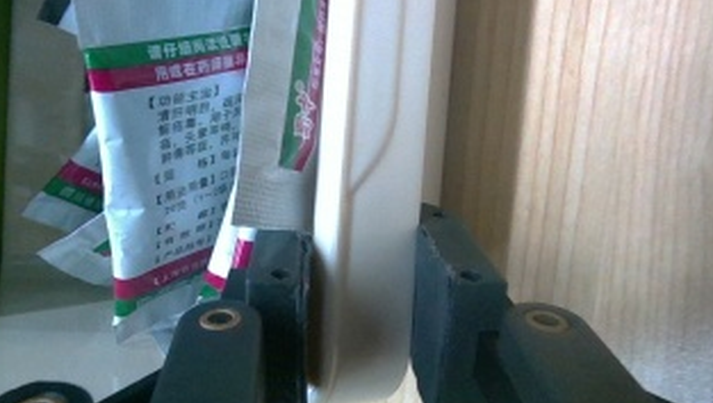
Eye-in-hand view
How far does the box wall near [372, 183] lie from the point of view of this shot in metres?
0.091 m
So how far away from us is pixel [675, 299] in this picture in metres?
0.097 m
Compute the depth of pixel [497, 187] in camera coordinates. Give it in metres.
0.134 m
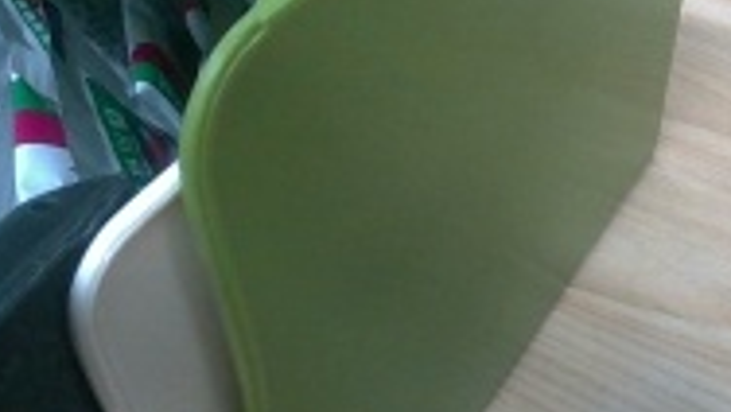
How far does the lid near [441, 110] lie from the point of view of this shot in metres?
0.113 m
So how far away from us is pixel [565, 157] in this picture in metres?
0.165 m
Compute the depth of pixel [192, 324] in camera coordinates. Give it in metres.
0.087 m
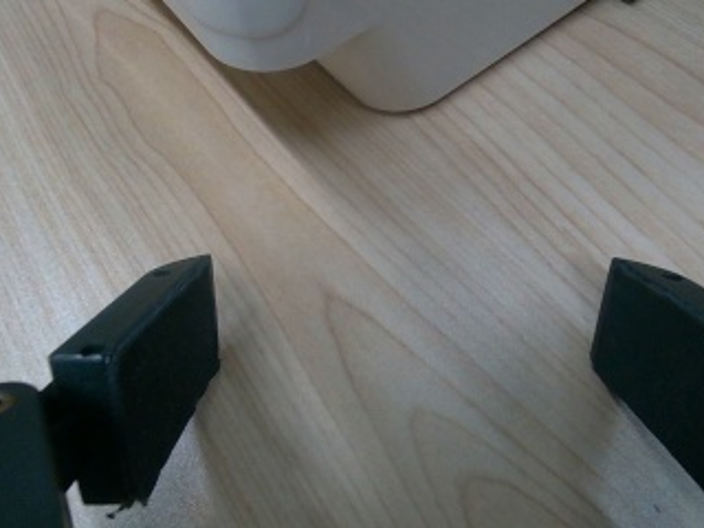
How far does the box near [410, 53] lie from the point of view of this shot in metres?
0.108 m
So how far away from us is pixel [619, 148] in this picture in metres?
0.127 m
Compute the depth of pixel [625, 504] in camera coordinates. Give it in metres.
0.088 m
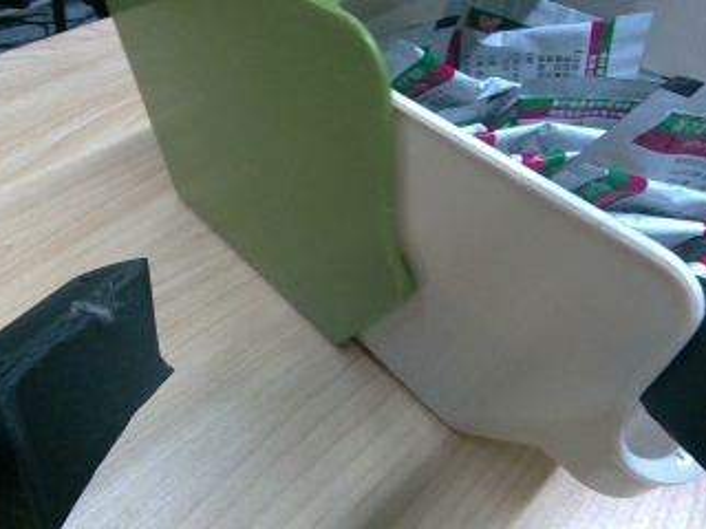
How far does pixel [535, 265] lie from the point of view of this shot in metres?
0.078 m
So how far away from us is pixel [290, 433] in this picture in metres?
0.168 m
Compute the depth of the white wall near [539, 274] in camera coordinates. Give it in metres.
0.078 m
